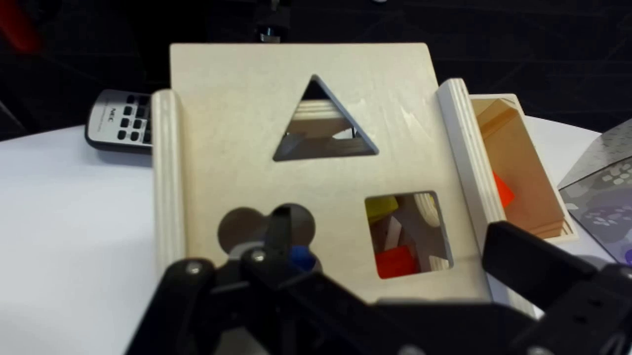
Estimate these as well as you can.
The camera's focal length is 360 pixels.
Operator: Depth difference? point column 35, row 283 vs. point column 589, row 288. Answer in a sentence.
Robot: From the camera, point column 35, row 283 is more distant than point column 589, row 288 by 14 cm.
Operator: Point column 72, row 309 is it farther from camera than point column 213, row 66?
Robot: yes
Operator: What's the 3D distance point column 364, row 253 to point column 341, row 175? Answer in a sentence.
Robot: The Euclidean distance from point column 364, row 253 to point column 341, row 175 measures 3 cm.
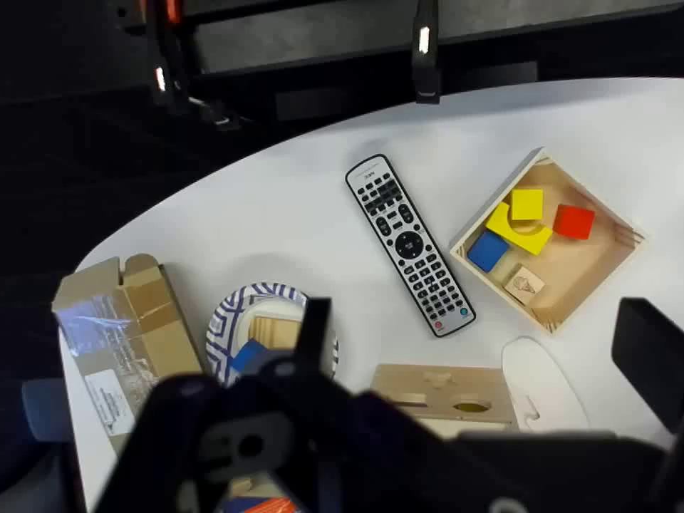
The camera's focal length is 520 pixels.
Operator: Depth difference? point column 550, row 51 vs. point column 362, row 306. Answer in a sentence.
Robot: From the camera, point column 550, row 51 is more distant than point column 362, row 306 by 57 cm.
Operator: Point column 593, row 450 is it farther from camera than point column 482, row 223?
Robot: no
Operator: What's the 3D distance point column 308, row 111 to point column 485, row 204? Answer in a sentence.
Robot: The Euclidean distance from point column 308, row 111 to point column 485, row 204 measures 80 cm.
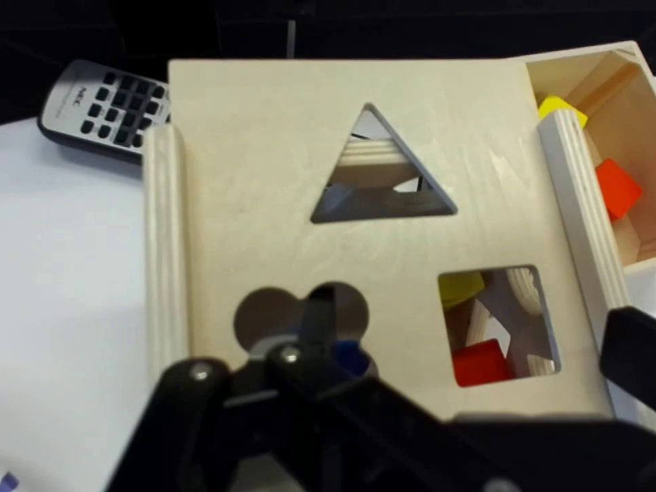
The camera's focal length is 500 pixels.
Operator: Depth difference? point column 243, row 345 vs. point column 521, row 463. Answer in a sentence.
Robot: From the camera, point column 243, row 345 is more distant than point column 521, row 463 by 6 cm.
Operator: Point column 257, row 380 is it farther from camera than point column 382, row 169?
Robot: no
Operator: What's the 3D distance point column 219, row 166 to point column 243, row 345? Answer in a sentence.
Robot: The Euclidean distance from point column 219, row 166 to point column 243, row 345 measures 5 cm.
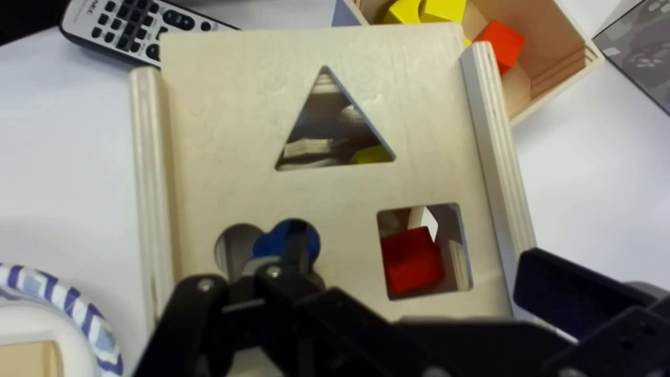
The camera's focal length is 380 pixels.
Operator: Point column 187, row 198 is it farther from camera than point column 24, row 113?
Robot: no
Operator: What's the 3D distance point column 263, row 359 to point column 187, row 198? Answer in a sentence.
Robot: The Euclidean distance from point column 263, row 359 to point column 187, row 198 measures 6 cm.
